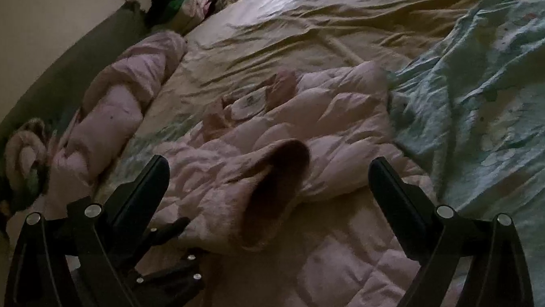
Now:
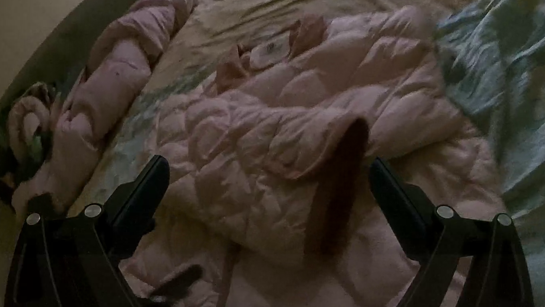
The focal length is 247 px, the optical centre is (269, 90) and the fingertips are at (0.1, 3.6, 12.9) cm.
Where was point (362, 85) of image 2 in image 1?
[320, 136]
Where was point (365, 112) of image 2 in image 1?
[320, 158]
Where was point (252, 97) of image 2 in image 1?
[232, 147]
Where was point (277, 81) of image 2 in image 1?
[252, 133]
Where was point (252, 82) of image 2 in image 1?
[232, 132]
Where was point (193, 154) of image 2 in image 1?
[179, 191]
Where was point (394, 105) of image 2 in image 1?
[343, 151]
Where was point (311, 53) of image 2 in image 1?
[281, 108]
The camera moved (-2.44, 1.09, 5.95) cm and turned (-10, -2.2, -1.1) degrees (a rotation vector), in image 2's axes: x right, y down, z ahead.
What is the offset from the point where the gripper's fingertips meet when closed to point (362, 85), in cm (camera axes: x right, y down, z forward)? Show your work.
Same point in image 1: (320, 136)
Lens distortion: too large to triangulate
Estimated depth ≈ 27.0 cm
Right of the camera ≈ 10.7 cm
Down from the camera ≈ -0.6 cm
Offset = (right, down, depth) - fingertips = (10.7, -0.6, 27.0) - (0.1, 3.6, 12.9) = (10.6, -4.2, 14.1) cm
If I closed now, would that point be between the fingertips? no
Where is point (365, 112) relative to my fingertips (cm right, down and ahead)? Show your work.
Same point in image 1: (320, 158)
Lens distortion: too large to triangulate
Estimated depth ≈ 23.0 cm
Right of the camera ≈ 9.5 cm
Down from the camera ≈ 2.2 cm
Offset = (right, down, depth) - fingertips = (9.5, 2.2, 23.0) - (0.1, 3.6, 12.9) = (9.4, -1.4, 10.1) cm
If I closed now, would that point be between the fingertips? no
